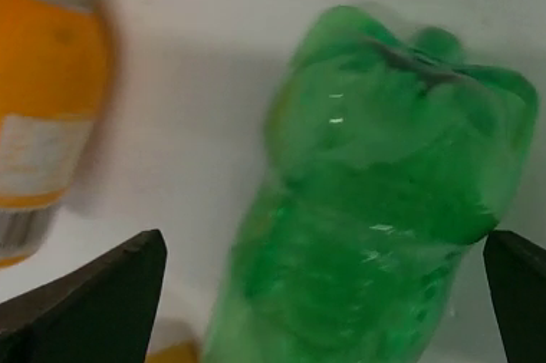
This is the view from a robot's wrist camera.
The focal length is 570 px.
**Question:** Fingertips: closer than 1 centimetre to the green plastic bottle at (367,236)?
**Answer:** no

